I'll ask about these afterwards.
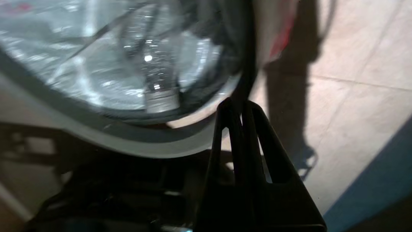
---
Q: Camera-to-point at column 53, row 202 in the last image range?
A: Approximately 570 mm
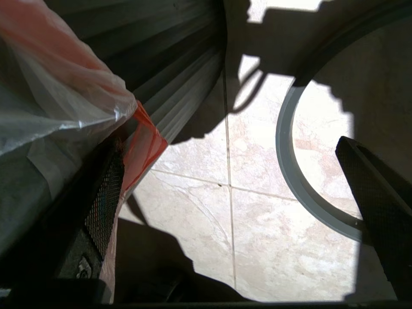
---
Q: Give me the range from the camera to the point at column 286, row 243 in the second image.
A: Approximately 394 mm
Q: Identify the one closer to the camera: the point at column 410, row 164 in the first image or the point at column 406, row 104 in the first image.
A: The point at column 406, row 104 in the first image
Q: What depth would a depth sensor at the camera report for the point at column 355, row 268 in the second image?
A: Approximately 367 mm
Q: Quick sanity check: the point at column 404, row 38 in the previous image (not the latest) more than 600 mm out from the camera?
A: No
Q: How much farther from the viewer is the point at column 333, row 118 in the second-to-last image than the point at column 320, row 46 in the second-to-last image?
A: Approximately 115 mm
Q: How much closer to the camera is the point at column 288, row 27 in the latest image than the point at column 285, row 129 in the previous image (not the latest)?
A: 395 mm
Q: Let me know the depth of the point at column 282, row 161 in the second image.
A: Approximately 312 mm
